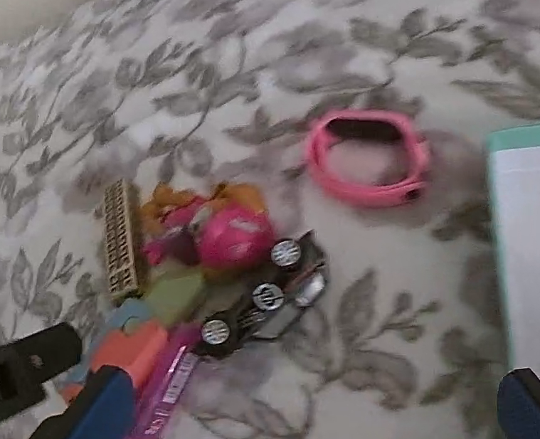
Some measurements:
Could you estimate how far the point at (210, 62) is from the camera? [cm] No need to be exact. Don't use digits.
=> Thirty-one centimetres.
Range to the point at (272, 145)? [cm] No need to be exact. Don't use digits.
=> Twenty-five centimetres.
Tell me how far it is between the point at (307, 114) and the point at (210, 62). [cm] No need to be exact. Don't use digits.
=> Eleven centimetres.
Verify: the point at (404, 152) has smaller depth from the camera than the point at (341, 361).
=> No.
